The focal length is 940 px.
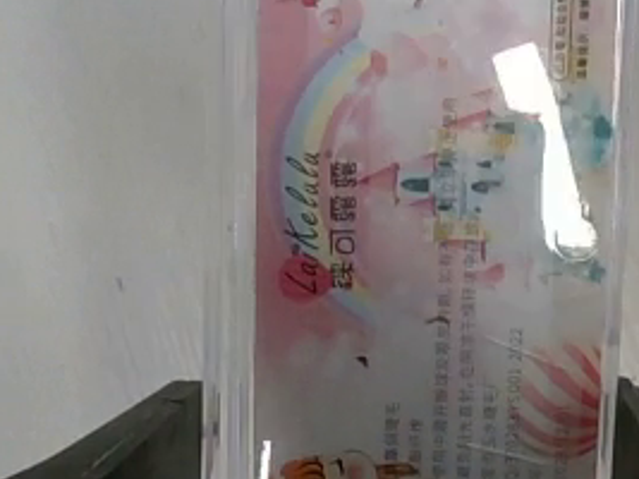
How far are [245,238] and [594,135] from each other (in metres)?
0.05

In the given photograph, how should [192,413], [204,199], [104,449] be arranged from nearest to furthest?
1. [104,449]
2. [192,413]
3. [204,199]

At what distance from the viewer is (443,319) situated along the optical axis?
0.13m

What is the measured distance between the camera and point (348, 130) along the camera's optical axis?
0.13 m

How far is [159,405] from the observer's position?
0.441ft

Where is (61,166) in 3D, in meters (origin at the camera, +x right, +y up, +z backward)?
(-0.074, 0.021, -0.287)

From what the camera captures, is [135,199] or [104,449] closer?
[104,449]

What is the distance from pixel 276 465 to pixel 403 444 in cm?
1.9

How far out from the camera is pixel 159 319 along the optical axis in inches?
11.11

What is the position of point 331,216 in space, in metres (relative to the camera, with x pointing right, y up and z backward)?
(0.002, 0.003, -0.133)

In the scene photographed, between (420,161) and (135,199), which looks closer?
(420,161)

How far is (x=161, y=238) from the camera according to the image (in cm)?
28.3

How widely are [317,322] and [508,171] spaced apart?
1.35 inches

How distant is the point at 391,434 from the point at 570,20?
0.06 m

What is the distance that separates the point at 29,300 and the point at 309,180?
0.18 m

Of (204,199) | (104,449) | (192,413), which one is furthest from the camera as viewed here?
(204,199)

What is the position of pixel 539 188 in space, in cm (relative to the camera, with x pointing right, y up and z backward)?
(3.1, 0.7, -12.8)

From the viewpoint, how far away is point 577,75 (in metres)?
0.13

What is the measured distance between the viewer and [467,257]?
0.428 ft

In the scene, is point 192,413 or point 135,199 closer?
point 192,413

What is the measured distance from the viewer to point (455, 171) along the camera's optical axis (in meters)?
0.13

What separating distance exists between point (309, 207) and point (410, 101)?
0.02 metres

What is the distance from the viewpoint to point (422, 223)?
0.430 ft
